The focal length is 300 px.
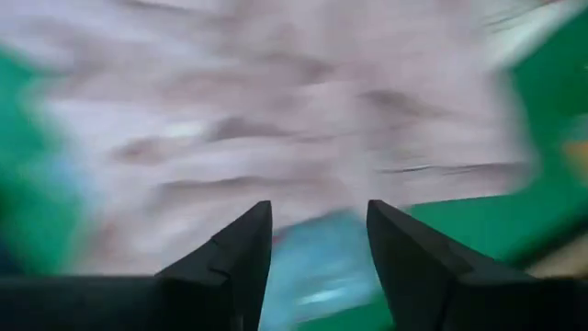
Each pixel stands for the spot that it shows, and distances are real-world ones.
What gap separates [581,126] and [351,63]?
24.5 centimetres

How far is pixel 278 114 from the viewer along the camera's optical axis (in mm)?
306

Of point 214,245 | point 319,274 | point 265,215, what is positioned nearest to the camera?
point 214,245

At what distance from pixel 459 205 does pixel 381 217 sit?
0.919ft

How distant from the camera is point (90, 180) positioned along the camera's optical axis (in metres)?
0.337

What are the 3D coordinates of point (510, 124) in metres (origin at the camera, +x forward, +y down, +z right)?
(0.312, -0.043, 0.229)

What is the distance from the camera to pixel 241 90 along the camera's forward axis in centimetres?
29.4

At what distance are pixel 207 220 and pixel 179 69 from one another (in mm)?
159

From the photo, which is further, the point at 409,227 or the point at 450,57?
the point at 450,57

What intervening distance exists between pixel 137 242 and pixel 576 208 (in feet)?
1.561

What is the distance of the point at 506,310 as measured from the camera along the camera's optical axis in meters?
0.047

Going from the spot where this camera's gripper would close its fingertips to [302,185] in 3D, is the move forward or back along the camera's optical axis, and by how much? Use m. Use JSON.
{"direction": "forward", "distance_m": 0.206}

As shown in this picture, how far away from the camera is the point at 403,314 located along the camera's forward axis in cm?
8.1

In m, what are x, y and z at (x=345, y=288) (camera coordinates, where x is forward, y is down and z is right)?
(0.294, 0.121, 0.053)

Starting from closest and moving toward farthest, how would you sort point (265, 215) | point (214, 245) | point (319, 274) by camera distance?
point (214, 245) → point (265, 215) → point (319, 274)

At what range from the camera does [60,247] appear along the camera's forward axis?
0.373m

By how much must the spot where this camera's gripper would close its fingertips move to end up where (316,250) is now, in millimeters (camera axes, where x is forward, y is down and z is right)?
(191, 67, 13)

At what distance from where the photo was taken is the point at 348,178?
1.058ft

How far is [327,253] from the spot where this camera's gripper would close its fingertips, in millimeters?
204

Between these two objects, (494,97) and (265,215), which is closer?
(265,215)

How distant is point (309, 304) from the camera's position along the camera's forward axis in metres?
0.304

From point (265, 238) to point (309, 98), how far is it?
0.247m

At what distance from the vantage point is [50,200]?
1.204ft

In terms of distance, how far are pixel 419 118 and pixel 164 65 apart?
0.263 m

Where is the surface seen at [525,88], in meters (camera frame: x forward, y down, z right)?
(0.307, -0.079, 0.242)

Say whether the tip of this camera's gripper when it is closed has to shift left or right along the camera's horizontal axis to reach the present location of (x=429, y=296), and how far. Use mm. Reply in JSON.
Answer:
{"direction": "right", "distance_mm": 21}

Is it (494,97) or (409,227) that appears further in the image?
(494,97)
